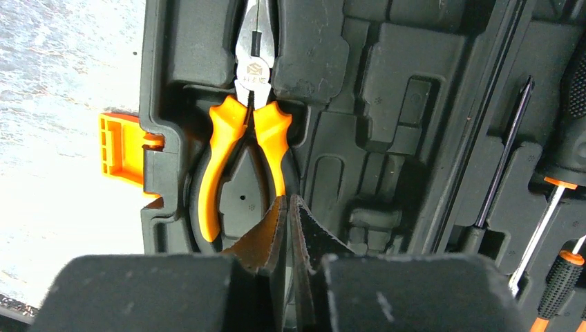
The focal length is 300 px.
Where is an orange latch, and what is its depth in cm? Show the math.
Position in the image: (123, 136)
Opposite edges: (115, 178), (136, 116)
Span in the image = √((136 - 115)² + (178 - 116)²) = 65 px
Real span ≈ 3.8 cm
Depth = focal length × real span / span in the image = 300 × 3.8 / 65 = 17.5 cm
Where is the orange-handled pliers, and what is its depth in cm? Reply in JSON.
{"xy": [255, 44], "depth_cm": 13.3}
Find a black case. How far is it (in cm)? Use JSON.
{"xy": [401, 72], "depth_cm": 13.5}
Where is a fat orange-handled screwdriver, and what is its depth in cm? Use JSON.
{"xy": [564, 272], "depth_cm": 17.3}
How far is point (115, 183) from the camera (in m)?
0.179
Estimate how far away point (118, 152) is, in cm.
16.7
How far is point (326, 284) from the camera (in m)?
0.034
